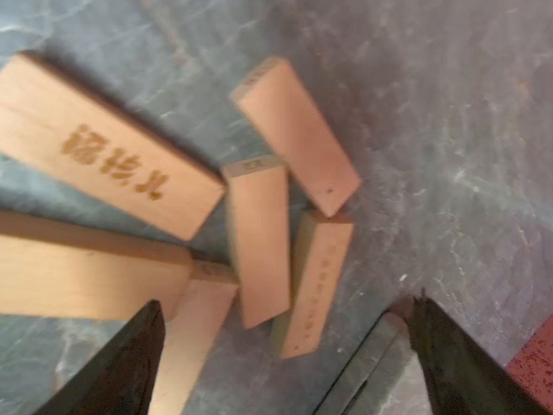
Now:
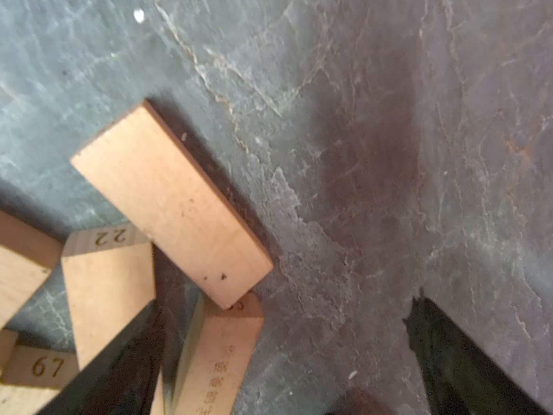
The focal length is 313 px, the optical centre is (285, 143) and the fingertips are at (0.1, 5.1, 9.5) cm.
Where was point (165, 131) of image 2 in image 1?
[296, 77]
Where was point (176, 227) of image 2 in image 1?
[302, 151]
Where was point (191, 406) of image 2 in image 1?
[307, 296]
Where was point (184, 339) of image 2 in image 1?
[292, 249]
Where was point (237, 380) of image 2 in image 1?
[336, 274]
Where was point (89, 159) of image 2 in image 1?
[250, 100]
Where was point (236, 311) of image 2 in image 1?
[335, 219]
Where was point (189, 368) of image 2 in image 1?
[305, 265]
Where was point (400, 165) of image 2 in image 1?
[436, 100]
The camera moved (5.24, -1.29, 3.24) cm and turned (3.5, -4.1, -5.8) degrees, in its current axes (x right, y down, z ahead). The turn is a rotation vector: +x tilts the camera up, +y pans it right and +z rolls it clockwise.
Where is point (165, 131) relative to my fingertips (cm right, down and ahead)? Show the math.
Match in image 1: (296, 77)
Lens distortion: small
With the camera's turn undone = (296, 77) rotated by (-3.5, 4.1, 5.8) degrees = (324, 99)
Parallax in x = 324 - 165 = 159 px
Pixels from centre = 324 - 285 = 39 px
Depth = (focal length * move right - pixels from centre * move ahead) / parallax = (313 * 5.24 - 39 * 3.24) / 159 = (1640.12 - 126.36) / 159 = 1513.76 / 159 = 9.5 cm
Right of the camera = (x - centre x) * depth / focal length = (165 - 285) * 9.5 / 313 = -3.6 cm
Down from the camera = (y - centre y) * depth / focal length = (131 - 143) * 9.5 / 313 = -0.4 cm
From the fingertips = (right, down, depth) - fingertips = (-3.6, -0.4, 9.5) - (0.1, 5.1, 9.5) = (-3.7, -5.5, 0.0) cm
If I closed now, would that point be between the fingertips? no
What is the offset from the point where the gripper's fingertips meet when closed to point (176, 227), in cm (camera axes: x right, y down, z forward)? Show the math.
Match in image 1: (302, 151)
Lens distortion: small
With the camera's turn undone = (302, 151) rotated by (-3.5, 4.1, 5.8) degrees = (323, 173)
Parallax in x = 323 - 176 = 147 px
Pixels from centre = 323 - 285 = 38 px
Depth = (focal length * move right - pixels from centre * move ahead) / parallax = (313 * 5.24 - 38 * 3.24) / 147 = (1640.12 - 123.12) / 147 = 1517 / 147 = 10.3 cm
Right of the camera ≈ -3.6 cm
Down from the camera ≈ 2.6 cm
From the fingertips = (right, down, depth) - fingertips = (-3.6, 2.6, 10.3) - (0.1, 5.1, 9.5) = (-3.7, -2.5, 0.8) cm
If I closed now, would that point be between the fingertips? no
